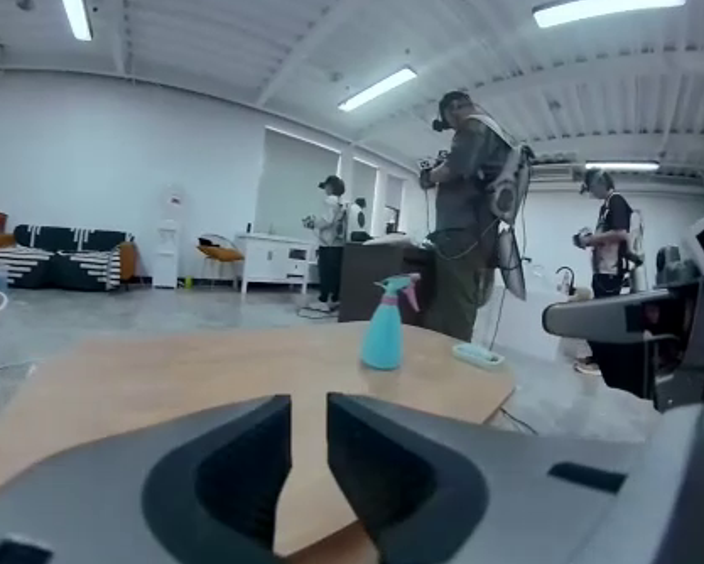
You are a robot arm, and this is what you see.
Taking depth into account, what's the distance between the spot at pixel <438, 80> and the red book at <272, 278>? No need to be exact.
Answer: red book not found
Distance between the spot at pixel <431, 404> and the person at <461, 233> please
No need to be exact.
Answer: around 1.1 m
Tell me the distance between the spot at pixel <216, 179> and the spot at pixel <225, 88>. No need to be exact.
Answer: around 1.3 m
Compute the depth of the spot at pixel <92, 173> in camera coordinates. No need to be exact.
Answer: around 1.9 m
